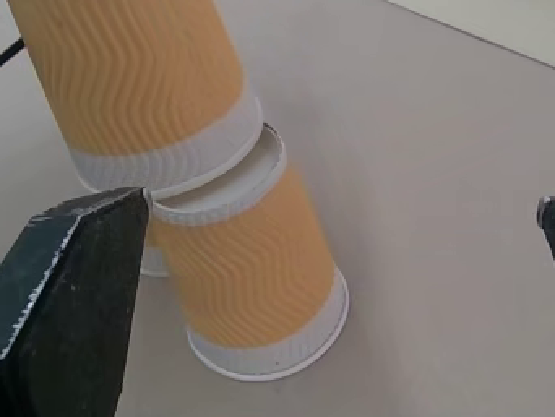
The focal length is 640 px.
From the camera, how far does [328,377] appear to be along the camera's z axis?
24.8 centimetres

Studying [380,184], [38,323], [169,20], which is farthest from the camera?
[380,184]

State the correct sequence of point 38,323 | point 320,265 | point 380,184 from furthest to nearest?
point 380,184 > point 320,265 > point 38,323

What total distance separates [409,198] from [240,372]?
0.115 m

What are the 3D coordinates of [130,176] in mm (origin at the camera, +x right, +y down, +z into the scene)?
(-46, -10, 201)

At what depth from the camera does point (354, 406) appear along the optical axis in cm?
23.6

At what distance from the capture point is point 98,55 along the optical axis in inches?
7.01

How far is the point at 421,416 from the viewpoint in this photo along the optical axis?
0.749ft

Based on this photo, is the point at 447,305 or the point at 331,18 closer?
the point at 447,305

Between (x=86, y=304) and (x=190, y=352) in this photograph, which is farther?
(x=190, y=352)

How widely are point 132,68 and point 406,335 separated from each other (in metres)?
0.147

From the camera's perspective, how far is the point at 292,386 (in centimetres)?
24.8

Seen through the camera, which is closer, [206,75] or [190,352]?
[206,75]

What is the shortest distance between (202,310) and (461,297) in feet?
0.342

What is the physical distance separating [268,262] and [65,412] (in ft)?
0.507

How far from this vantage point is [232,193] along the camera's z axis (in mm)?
207

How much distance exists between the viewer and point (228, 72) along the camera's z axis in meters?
0.201

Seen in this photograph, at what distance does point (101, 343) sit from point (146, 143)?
0.120m

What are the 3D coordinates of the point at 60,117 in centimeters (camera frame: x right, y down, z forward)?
(-6.7, -2.9, 20.0)

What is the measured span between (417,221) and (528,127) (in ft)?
0.280

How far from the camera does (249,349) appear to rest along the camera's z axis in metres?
0.245

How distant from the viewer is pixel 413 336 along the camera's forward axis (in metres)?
0.252

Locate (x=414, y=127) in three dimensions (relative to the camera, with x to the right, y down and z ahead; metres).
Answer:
(0.074, -0.044, 0.345)
